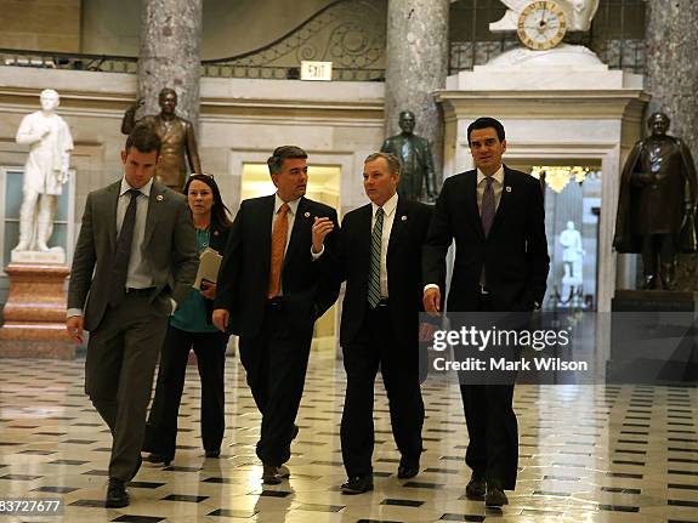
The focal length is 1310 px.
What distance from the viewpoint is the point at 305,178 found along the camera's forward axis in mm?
6266

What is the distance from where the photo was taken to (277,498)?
5.69 metres

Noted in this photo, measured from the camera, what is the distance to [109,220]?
17.9 feet

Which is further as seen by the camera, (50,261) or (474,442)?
(50,261)

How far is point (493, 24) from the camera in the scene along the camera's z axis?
14.9m

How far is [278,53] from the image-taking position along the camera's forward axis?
57.3ft

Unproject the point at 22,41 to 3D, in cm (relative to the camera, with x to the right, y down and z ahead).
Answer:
(-438, -295, 1754)

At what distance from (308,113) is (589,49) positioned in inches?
135

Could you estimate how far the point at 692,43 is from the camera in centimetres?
1445

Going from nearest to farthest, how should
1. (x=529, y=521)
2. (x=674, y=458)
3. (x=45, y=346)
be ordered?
1. (x=529, y=521)
2. (x=674, y=458)
3. (x=45, y=346)

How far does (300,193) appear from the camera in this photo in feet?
20.6

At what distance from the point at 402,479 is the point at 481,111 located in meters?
9.04

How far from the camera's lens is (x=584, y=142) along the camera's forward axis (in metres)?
14.7

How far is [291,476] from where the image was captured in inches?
250

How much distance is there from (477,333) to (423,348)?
0.64m

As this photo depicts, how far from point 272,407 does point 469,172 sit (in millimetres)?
1428

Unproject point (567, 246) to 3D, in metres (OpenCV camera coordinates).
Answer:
(4.61, -0.31, 27.55)

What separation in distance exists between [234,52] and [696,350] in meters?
7.99

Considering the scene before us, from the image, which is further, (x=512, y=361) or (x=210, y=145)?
(x=210, y=145)

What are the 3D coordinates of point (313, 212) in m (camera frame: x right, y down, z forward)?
(-0.17, -0.23, 6.31)

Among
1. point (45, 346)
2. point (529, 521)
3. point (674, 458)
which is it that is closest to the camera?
point (529, 521)

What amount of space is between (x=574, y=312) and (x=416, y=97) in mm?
8754

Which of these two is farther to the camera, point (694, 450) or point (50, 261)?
point (50, 261)
